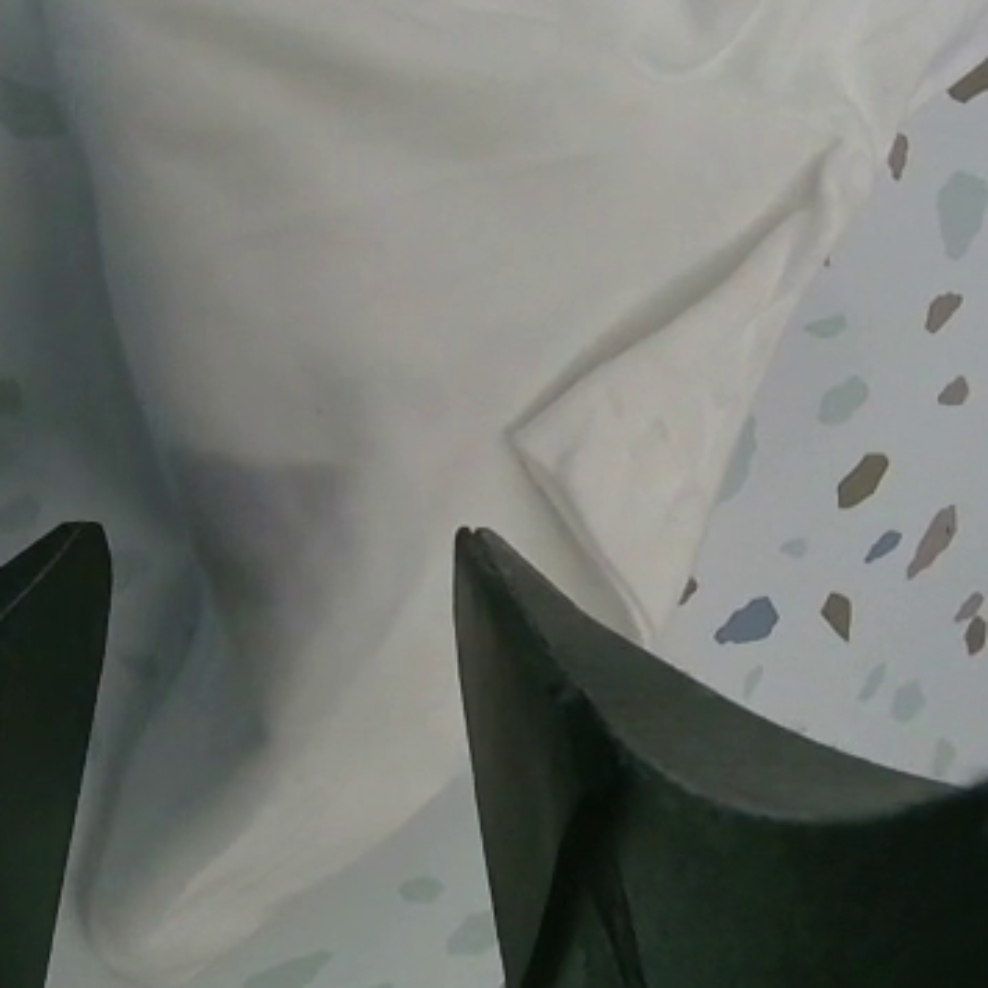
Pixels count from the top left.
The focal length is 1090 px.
> For alignment with the white cloth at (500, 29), would you move the gripper left or right? Tell me briefly.
Going by the photo, right.
> how much further does the gripper need to advance to be level with the white cloth
(in centimeters) Answer in a sentence.
That'd be 7.3 cm.
